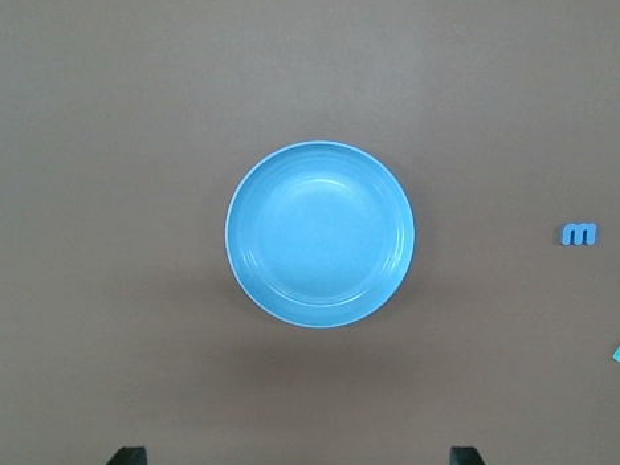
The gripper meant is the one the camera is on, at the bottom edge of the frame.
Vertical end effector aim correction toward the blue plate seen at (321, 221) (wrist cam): Up
